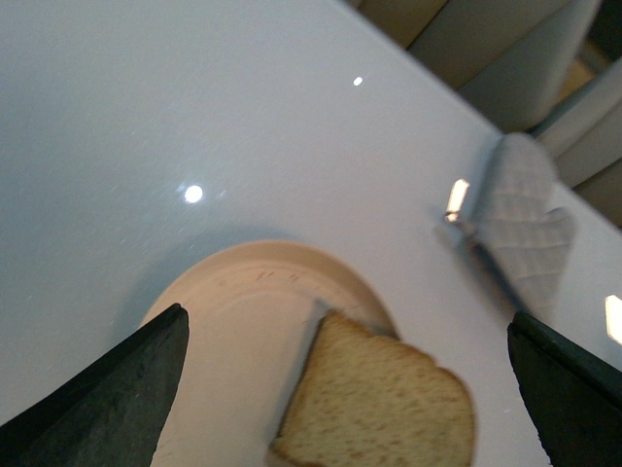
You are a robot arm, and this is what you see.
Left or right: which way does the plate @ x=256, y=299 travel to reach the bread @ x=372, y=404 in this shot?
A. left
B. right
B.
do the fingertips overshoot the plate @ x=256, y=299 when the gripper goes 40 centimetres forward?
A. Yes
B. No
A.
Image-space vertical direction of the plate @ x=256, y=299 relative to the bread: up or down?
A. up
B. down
A.
